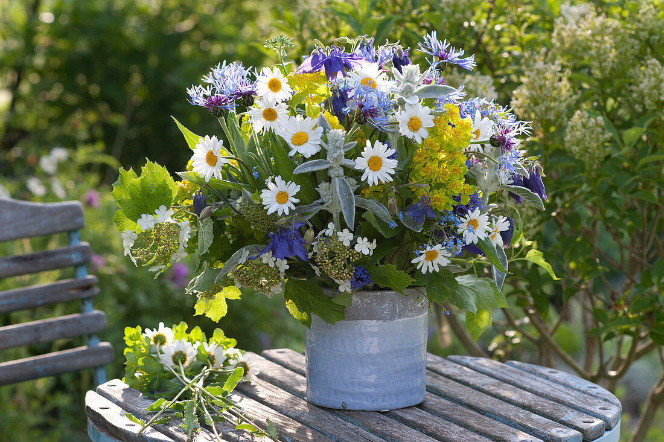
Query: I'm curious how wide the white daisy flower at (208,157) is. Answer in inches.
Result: 1.8 inches
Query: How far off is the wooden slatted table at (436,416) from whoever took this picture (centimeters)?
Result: 110.4 centimeters
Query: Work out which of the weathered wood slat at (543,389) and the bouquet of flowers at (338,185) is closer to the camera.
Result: The bouquet of flowers
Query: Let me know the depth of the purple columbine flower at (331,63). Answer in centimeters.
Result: 100.2 centimeters
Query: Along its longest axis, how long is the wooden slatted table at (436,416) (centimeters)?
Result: 59.1 centimeters
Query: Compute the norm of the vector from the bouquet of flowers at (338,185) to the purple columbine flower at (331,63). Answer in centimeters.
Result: 12.5 centimeters
